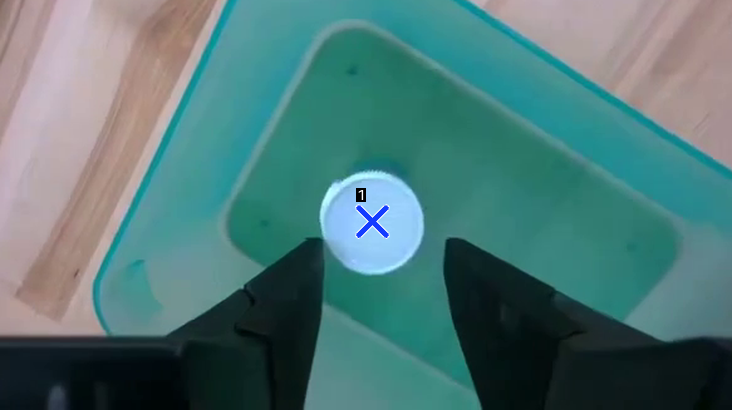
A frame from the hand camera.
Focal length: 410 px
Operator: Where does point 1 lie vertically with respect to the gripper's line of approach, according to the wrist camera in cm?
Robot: up 1.1 cm
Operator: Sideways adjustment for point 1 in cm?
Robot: left 0.5 cm
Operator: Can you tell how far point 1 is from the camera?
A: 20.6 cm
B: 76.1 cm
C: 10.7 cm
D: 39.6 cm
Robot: C: 10.7 cm
